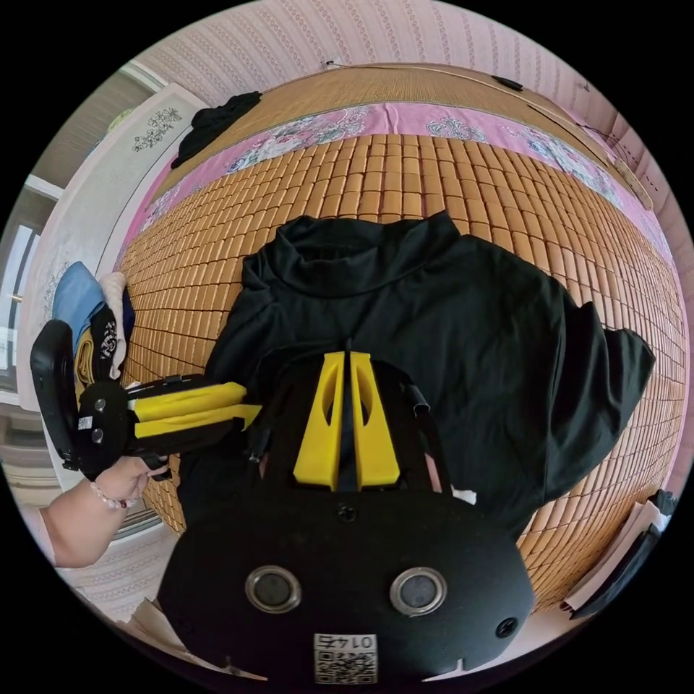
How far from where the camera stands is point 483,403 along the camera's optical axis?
0.139m

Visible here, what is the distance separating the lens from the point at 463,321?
5.71 inches

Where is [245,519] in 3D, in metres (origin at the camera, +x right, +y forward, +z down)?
(-0.027, 0.040, 0.044)

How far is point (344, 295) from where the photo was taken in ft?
0.549

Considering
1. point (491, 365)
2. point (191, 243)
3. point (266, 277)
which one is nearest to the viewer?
point (491, 365)

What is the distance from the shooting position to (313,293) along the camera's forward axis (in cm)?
17.7

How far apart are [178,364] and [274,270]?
0.653ft

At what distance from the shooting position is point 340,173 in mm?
202

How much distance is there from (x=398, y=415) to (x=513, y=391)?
0.414 feet

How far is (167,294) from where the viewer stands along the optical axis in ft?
0.872

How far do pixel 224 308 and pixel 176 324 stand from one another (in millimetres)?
116

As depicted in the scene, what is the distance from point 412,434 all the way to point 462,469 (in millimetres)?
119

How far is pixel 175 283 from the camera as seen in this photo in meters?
0.261

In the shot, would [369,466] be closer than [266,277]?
Yes

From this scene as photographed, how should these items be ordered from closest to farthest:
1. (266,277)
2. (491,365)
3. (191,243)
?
(491,365)
(266,277)
(191,243)

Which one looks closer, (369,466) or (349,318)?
(369,466)

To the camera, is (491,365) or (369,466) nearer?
(369,466)

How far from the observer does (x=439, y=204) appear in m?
0.166

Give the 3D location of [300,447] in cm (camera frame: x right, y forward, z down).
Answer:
(-1.7, 6.6, 3.2)

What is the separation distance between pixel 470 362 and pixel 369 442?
12.0 cm

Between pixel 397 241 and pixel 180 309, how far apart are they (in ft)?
1.028

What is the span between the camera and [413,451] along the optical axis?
0.064 m

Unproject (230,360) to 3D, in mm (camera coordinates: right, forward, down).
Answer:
(-121, 192, 6)
